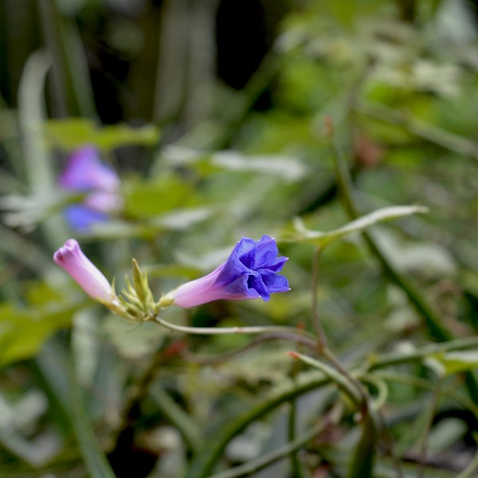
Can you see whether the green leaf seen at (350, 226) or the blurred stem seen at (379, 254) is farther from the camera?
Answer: That's the blurred stem.
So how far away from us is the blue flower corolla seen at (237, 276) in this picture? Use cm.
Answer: Looks like 34.4 centimeters.
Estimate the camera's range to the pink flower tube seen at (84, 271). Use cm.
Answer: Approximately 35.7 centimeters.
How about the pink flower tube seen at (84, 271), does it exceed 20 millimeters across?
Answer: no
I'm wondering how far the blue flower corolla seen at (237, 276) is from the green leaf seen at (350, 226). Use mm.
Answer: Estimated: 60 millimeters.
